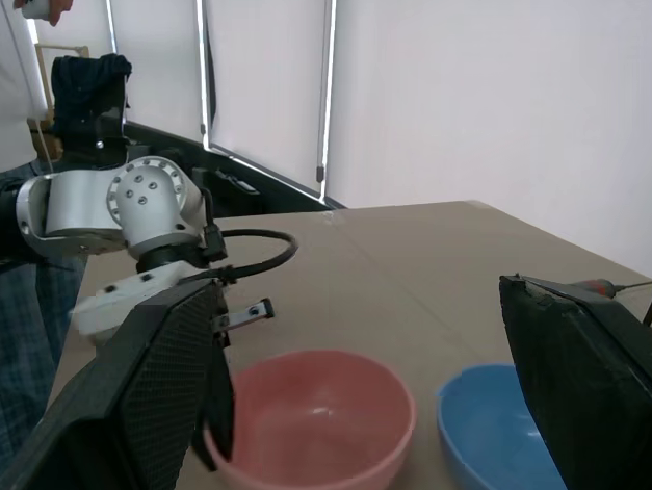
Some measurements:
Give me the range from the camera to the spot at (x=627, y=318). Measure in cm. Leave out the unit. 7
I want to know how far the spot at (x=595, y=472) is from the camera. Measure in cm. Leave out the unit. 7
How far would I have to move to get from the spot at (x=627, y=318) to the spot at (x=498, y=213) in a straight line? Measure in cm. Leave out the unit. 88
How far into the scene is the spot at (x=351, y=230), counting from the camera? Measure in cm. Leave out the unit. 73
